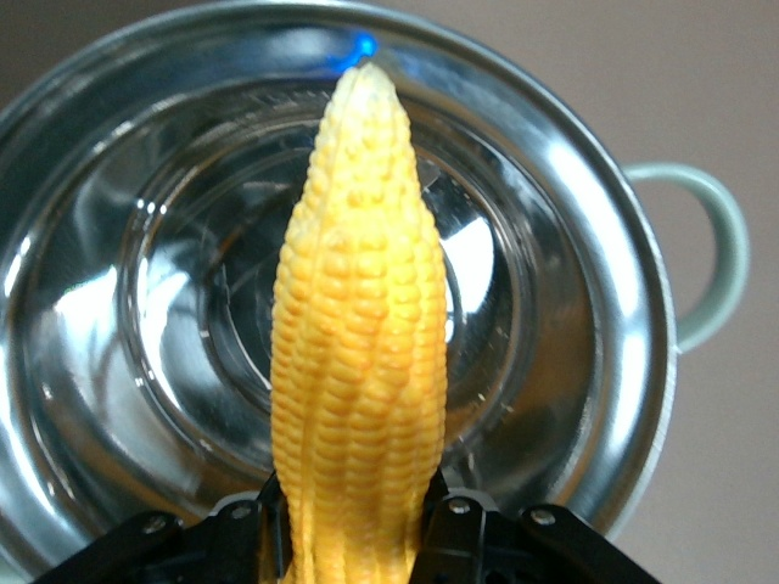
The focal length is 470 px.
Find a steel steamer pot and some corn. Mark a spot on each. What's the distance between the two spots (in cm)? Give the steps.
Steel steamer pot: at (155, 157), depth ≈ 15.4 cm
Corn: at (358, 364), depth ≈ 10.2 cm
Gap in the image plane ≈ 9.3 cm
Depth gap = 15.4 - 10.2 = 5.2 cm
Distance = √(gap in the image plane² + depth gap²) = √(9.3² + 5.2²) = 10.7 cm
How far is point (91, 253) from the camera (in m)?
0.161
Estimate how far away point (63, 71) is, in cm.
12.0
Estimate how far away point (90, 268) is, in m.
0.163
